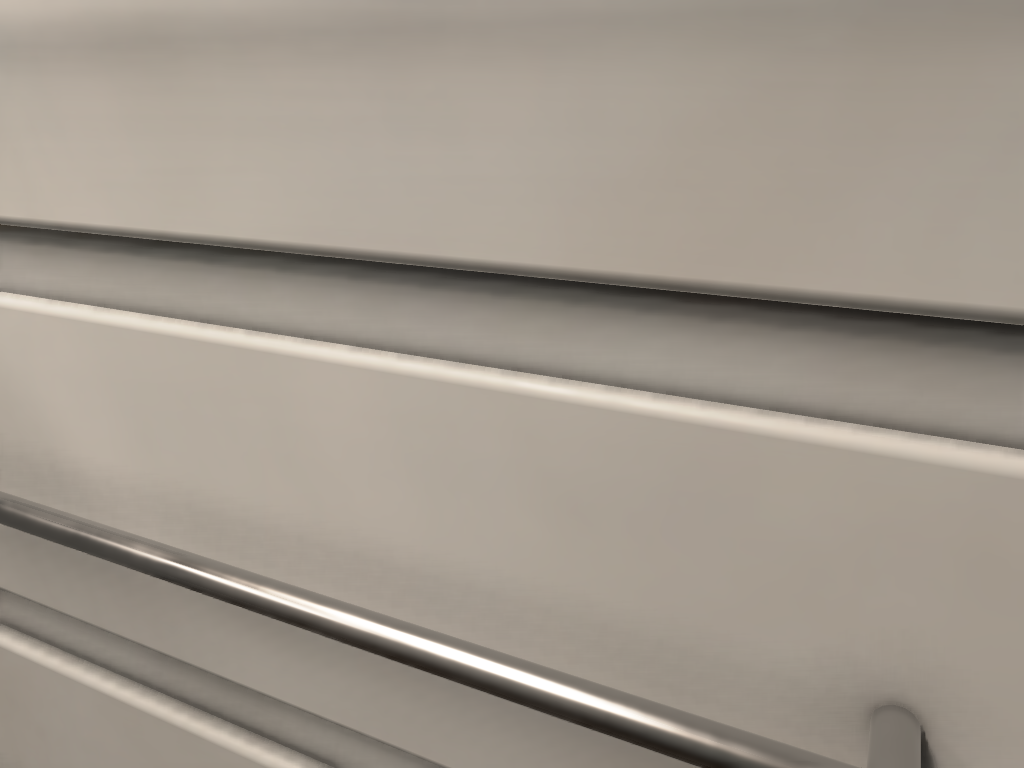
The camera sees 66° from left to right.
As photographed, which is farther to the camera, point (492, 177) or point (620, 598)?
point (620, 598)

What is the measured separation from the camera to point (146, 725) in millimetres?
621

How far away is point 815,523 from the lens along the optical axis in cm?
34.4

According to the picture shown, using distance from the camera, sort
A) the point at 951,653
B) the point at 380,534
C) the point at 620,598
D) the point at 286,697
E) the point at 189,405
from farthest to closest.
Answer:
the point at 286,697, the point at 189,405, the point at 380,534, the point at 620,598, the point at 951,653

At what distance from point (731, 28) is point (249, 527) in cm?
39.5

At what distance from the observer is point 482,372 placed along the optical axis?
405 millimetres

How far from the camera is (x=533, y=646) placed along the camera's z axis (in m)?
0.430

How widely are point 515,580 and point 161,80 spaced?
13.32 inches

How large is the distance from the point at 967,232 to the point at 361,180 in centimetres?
27.1

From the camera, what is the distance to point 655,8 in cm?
31.8

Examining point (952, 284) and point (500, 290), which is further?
point (500, 290)

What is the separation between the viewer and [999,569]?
316mm

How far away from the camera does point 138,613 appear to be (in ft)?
1.924

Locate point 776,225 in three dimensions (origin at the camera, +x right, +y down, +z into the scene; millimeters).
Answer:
(106, -64, 319)

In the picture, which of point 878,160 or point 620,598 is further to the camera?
point 620,598

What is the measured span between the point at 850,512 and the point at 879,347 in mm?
71

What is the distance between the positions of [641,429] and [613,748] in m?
0.182

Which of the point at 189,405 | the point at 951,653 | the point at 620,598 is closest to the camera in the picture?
the point at 951,653

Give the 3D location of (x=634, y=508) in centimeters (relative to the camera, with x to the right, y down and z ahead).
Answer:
(5.9, 6.0, 38.1)

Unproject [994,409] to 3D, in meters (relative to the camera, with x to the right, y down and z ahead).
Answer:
(0.194, 0.010, 0.320)

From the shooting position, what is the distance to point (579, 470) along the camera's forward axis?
38.9 cm

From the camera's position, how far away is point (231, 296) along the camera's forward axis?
48.9 centimetres
